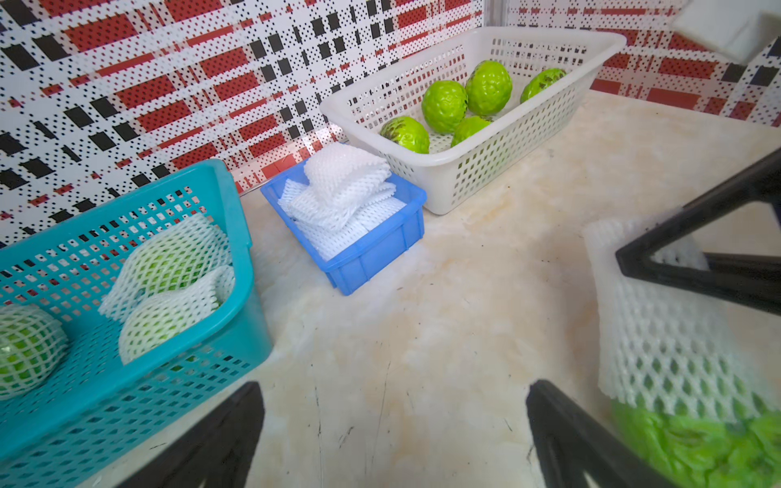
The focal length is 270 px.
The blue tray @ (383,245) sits 7.8 inches from the gripper's fingertips.
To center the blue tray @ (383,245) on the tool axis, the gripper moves 0.4 inches left and 1.8 inches down.
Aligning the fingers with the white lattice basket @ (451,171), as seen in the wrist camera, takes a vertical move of 0.8 inches up.
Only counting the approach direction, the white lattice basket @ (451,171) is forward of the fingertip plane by 8.4 inches.
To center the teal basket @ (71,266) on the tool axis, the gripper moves 14.6 inches left and 3.1 inches down.
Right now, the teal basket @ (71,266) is 17.0 inches from the gripper tips.
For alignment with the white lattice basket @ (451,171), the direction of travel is right.
